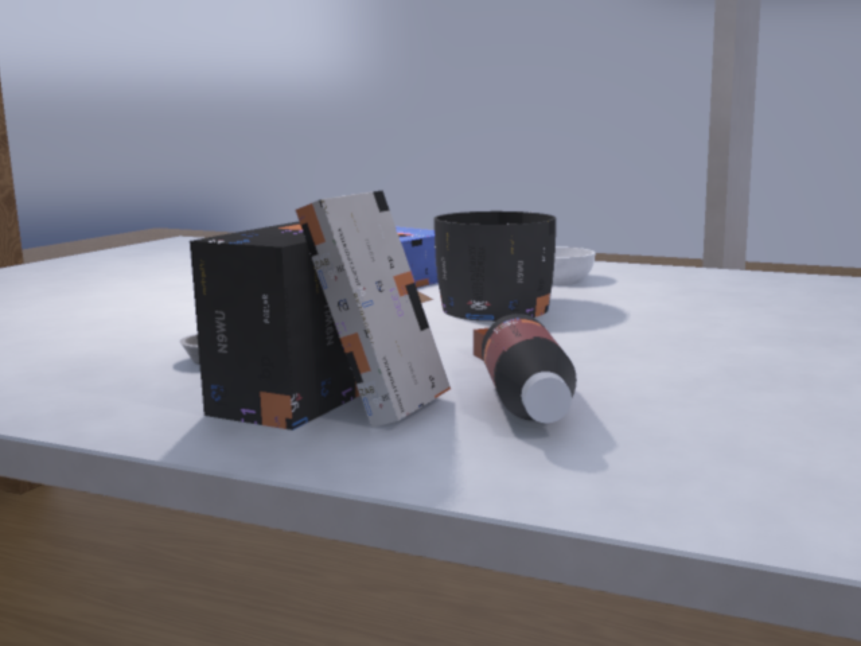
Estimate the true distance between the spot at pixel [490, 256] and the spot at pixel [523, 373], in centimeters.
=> 31.5 centimetres.
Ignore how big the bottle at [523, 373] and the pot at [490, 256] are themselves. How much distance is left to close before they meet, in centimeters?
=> 20.4 centimetres.
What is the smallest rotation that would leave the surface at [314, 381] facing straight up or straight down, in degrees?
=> 90°.
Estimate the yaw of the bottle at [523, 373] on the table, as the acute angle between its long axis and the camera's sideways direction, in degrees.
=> 86°.
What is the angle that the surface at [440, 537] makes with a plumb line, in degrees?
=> 0°.
